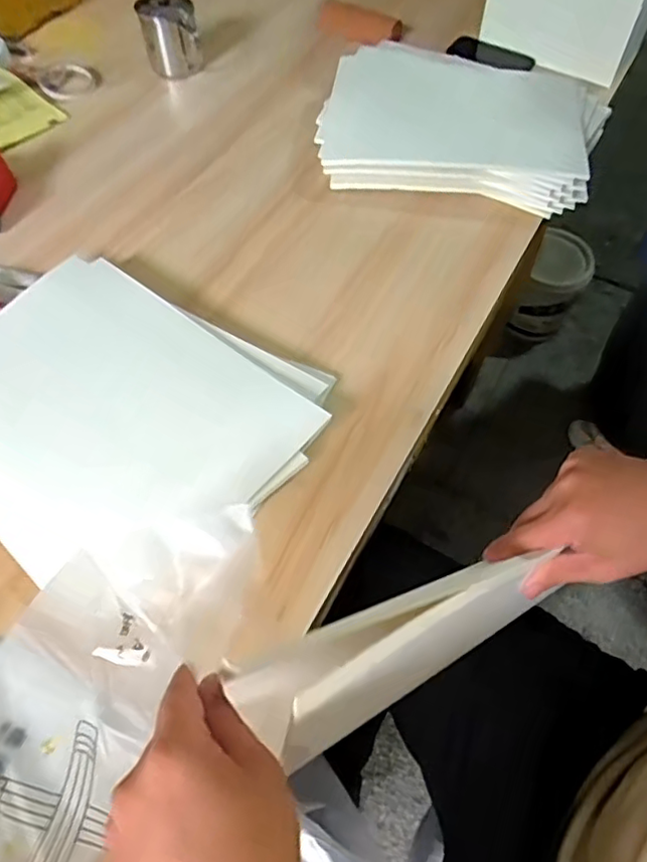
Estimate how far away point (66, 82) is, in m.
0.982
